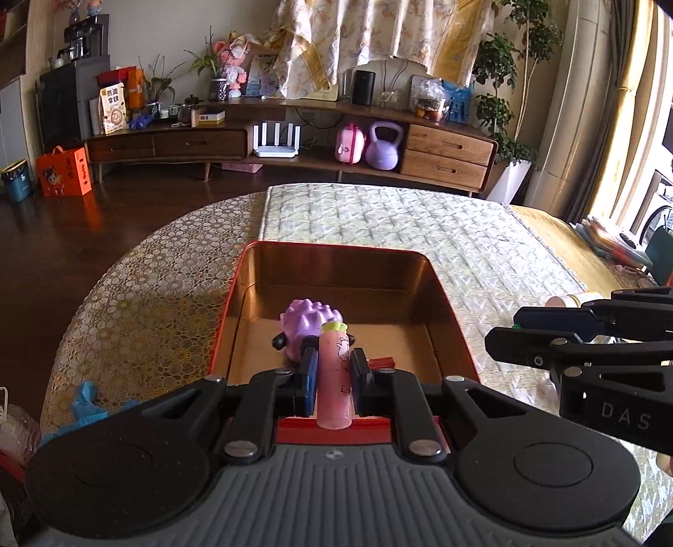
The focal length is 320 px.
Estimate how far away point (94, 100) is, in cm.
130.3
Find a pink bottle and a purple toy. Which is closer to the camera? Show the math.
Pink bottle: pixel (335, 352), depth ≈ 14.9 cm
Purple toy: pixel (302, 319), depth ≈ 23.6 cm
Compare the depths: 14.9 < 23.6
Answer: pink bottle
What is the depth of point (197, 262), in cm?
36.9
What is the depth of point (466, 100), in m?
1.585
